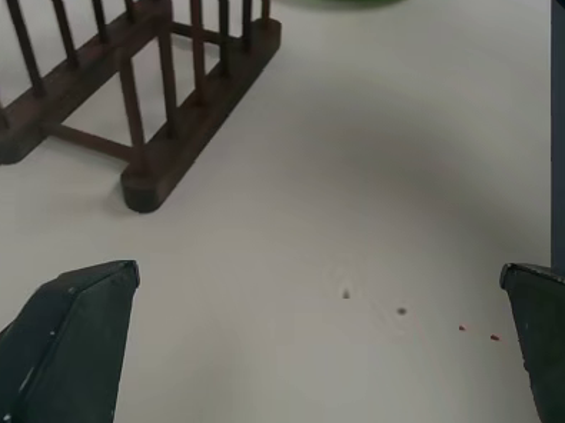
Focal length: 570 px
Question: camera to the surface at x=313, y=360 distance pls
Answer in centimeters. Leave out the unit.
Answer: 25.4

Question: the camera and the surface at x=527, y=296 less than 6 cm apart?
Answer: no

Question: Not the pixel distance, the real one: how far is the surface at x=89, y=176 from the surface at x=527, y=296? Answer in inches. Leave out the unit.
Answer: 10.9

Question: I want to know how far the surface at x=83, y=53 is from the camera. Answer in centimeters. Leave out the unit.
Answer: 38.1

